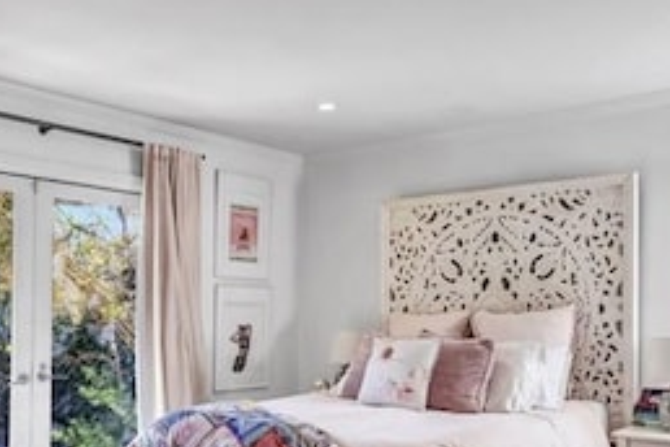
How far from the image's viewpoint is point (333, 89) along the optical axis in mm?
4029

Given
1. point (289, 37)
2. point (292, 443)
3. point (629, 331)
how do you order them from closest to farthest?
point (292, 443), point (289, 37), point (629, 331)

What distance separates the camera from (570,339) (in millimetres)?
4109

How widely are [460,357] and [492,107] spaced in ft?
4.79

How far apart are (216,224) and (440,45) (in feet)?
7.38

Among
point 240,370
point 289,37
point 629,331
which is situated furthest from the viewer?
point 240,370

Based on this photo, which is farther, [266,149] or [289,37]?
[266,149]

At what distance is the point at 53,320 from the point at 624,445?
3022mm

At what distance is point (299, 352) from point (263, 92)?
7.34ft

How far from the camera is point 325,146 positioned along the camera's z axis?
17.8 ft

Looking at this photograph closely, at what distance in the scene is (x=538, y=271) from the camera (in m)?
4.42

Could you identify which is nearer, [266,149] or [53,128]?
[53,128]

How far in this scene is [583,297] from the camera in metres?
4.25

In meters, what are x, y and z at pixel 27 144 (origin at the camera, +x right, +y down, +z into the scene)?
(-1.62, -0.41, 4.10)

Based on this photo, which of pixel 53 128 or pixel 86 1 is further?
pixel 53 128

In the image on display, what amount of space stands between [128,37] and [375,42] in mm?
1033

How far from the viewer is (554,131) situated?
455 centimetres

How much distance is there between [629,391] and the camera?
4.02m

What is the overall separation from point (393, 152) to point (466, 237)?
0.86 m

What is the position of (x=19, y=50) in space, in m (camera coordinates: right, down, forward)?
(-1.38, -0.75, 3.44)

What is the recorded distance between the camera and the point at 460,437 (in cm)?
289

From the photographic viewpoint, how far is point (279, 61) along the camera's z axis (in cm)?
357

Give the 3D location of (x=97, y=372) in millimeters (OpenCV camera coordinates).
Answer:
(-1355, 859, 4363)
